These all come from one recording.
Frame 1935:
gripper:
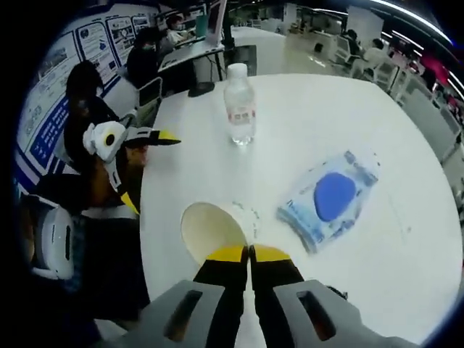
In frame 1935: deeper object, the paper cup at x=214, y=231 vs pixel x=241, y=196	Pixel x=241, y=196
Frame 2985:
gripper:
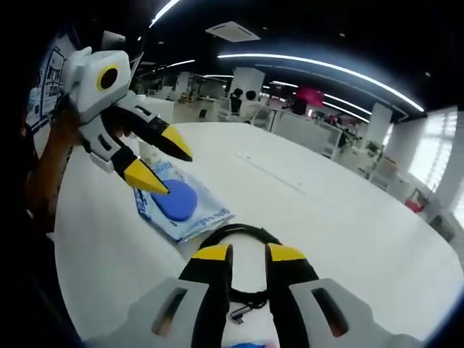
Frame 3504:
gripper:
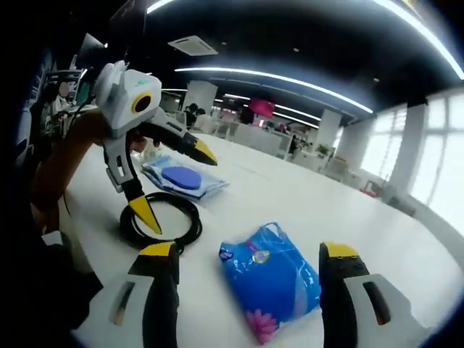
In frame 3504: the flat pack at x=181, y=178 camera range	331 mm
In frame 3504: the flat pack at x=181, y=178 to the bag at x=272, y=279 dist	289 mm
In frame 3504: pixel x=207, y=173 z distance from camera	387 mm
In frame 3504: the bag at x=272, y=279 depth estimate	118 mm
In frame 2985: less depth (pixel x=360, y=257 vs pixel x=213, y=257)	Pixel x=213, y=257
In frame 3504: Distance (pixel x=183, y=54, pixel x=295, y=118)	4353 mm
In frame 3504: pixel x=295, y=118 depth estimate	5140 mm
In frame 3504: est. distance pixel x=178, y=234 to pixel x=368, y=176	4325 mm
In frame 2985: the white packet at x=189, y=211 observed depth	237 mm
